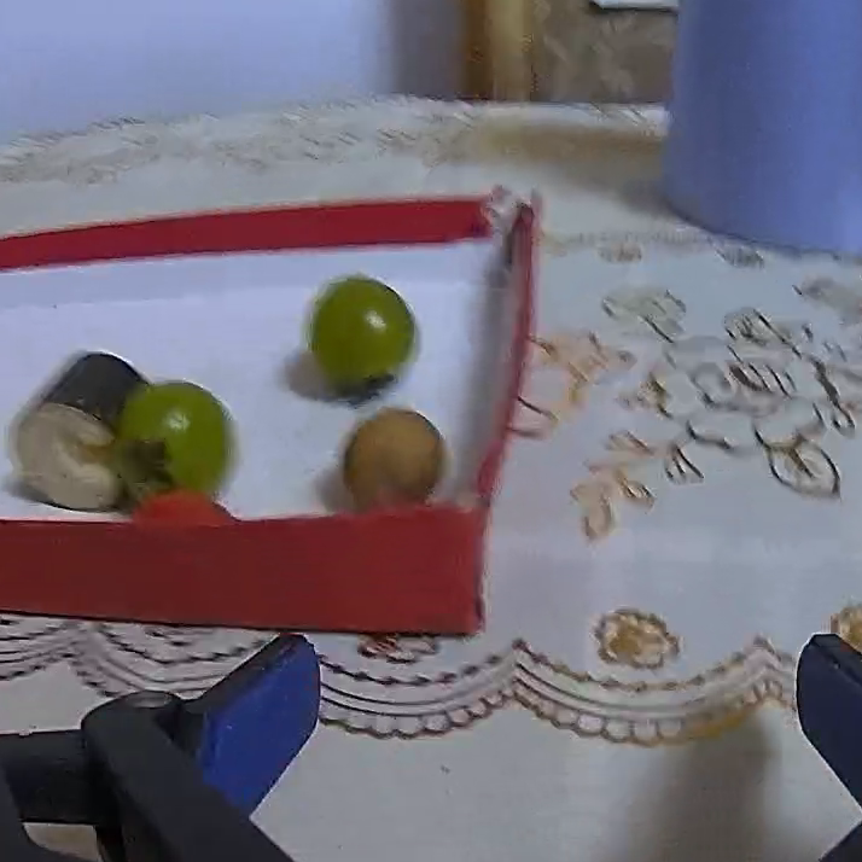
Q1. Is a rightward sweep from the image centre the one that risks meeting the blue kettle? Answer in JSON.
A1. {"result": "yes"}

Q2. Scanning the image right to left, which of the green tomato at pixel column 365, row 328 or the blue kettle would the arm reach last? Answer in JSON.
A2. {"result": "the green tomato"}

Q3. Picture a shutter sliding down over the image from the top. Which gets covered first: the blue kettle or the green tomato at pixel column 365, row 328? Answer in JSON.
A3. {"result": "the blue kettle"}

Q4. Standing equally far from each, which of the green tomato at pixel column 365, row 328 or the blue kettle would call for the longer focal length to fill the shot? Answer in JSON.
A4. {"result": "the green tomato"}

